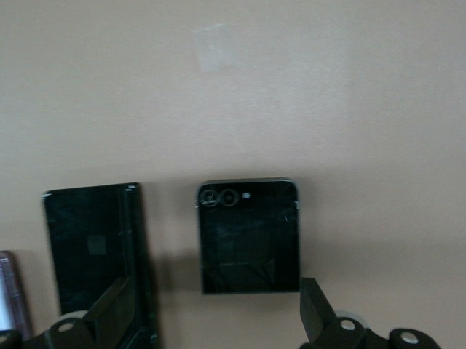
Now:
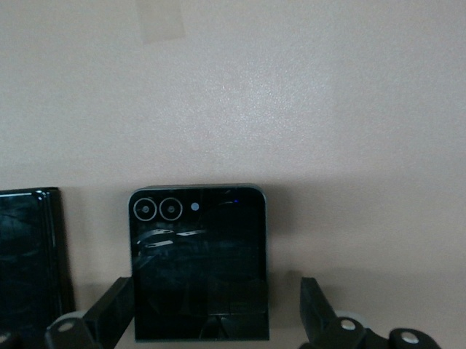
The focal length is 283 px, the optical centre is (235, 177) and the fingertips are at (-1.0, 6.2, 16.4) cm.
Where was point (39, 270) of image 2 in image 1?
[130, 244]
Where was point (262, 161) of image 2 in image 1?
[293, 160]
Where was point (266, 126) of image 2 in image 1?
[297, 134]
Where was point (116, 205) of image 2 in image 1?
[182, 195]
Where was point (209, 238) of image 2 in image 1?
[258, 218]
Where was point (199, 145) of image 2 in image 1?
[245, 149]
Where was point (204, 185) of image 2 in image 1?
[251, 179]
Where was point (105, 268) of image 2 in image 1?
[176, 243]
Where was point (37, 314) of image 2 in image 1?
[129, 276]
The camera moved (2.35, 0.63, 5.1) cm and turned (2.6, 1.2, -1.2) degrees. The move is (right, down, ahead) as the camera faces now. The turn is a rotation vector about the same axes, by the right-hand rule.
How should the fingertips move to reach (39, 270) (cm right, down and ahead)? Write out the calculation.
In image 1: (130, 244)
Lens distortion: small
Corrected for the turn = (130, 244) rotated by (-2.6, -1.2, 1.2) degrees = (120, 256)
Parallax in x = 120 - 39 = 81 px
Pixels from centre = 120 - 235 = -115 px
Depth = (focal length * move right - pixels from centre * move ahead) / parallax = (283 * 2.35 - (-115) * 5.1) / 81 = (665.05 - (-586.5)) / 81 = 1251.55 / 81 = 15.5 cm
Right of the camera = (x - centre x) * depth / focal length = (39 - 235) * 15.5 / 283 = -10.7 cm
Down from the camera = (y - centre y) * depth / focal length = (270 - 177) * 15.5 / 283 = 5.1 cm
From the fingertips = (right, down, depth) - fingertips = (-10.7, 5.1, 15.5) - (-1.0, 6.2, 16.4) = (-9.7, -1.1, -0.9) cm
Would closing now pinch that exact spot? no
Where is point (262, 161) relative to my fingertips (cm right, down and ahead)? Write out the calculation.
In image 1: (293, 160)
Lens distortion: small
Corrected for the turn = (293, 160) rotated by (-2.6, -1.2, 1.2) degrees = (287, 174)
Parallax in x = 287 - 262 = 25 px
Pixels from centre = 287 - 235 = 52 px
Depth = (focal length * move right - pixels from centre * move ahead) / parallax = (283 * 2.35 - 52 * 5.1) / 25 = (665.05 - 265.2) / 25 = 399.85 / 25 = 16.0 cm
Right of the camera = (x - centre x) * depth / focal length = (262 - 235) * 16.0 / 283 = 1.5 cm
Down from the camera = (y - centre y) * depth / focal length = (161 - 177) * 16.0 / 283 = -0.9 cm
From the fingertips = (right, down, depth) - fingertips = (1.5, -0.9, 16.0) - (-1.0, 6.2, 16.4) = (2.5, -7.1, -0.4) cm
Would closing now pinch that exact spot? no
